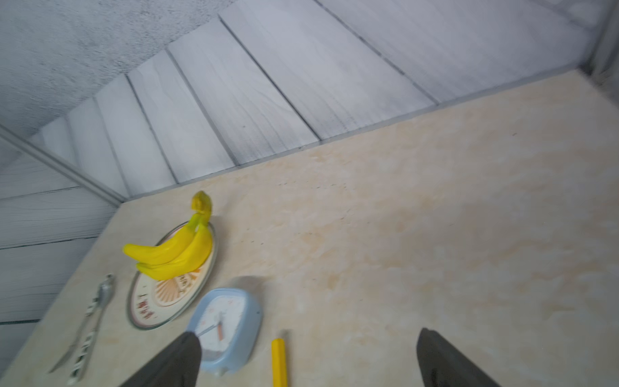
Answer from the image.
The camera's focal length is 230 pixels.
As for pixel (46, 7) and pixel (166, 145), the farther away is pixel (166, 145).
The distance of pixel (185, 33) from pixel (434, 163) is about 48.1 centimeters.
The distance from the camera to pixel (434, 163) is 34.4 centimeters.
